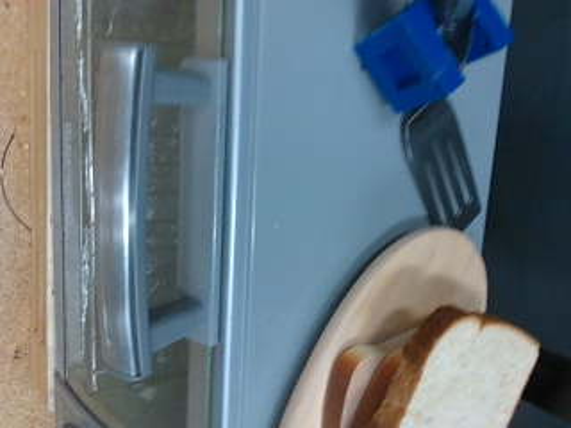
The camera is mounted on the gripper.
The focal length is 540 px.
estimated depth of the surface at column 193, row 361:
26.3 cm
spatial distance the surface at column 332, row 57 to the surface at column 63, row 222:
21.5 cm
the surface at column 332, row 57 depth value:
25.5 cm
farther item, the surface at column 66, row 63 vs the surface at column 386, row 305:
the surface at column 66, row 63
the surface at column 63, row 222 or the surface at column 232, row 138 nearer camera:
the surface at column 232, row 138
viewer distance to the surface at column 459, row 227:
33.2 cm
